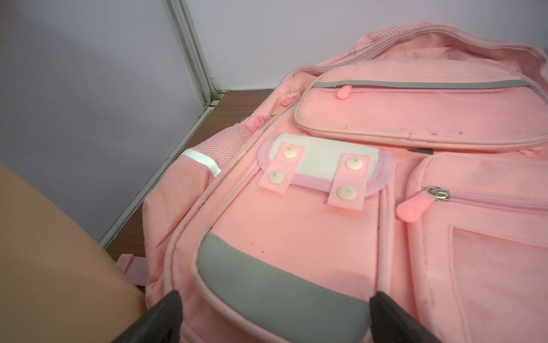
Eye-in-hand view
> How far is the grey strip near (301, 311) from me, looking through this camera, in m? Roughly is fine.
About 0.10 m
> How far is the zipper near (410, 210) from me, looking through this camera, in m? Roughly is fine.
About 0.13 m
> In the wrist cam view, is the grey strip near (301, 311) up or down from where the gripper points, and by how much, in m? Roughly is fine.
0.02 m down
> Which way is the zipper near (410, 210) from the gripper, left or right?
Right
